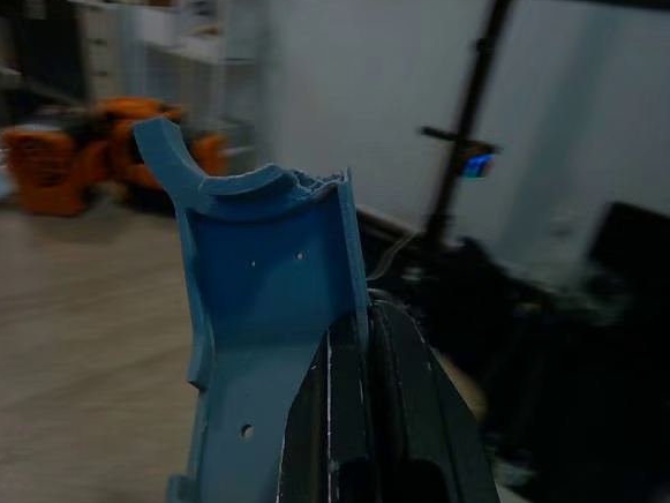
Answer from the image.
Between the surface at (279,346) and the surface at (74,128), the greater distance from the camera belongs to the surface at (74,128).
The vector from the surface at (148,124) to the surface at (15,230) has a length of 35.7 centimeters.
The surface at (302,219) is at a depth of 12.8 centimeters.
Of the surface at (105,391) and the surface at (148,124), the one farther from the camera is the surface at (105,391).
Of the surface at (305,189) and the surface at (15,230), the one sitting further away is the surface at (15,230).
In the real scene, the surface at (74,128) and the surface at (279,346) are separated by 39.3 centimeters, point to point.
